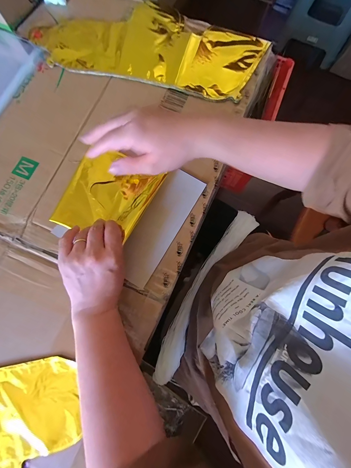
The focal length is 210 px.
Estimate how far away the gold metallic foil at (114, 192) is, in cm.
32.2
